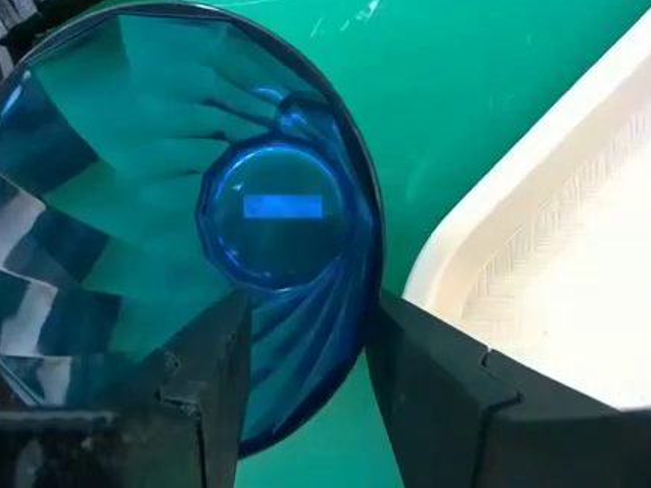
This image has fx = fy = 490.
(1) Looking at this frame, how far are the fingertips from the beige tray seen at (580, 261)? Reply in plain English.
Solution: It measures 4 inches.
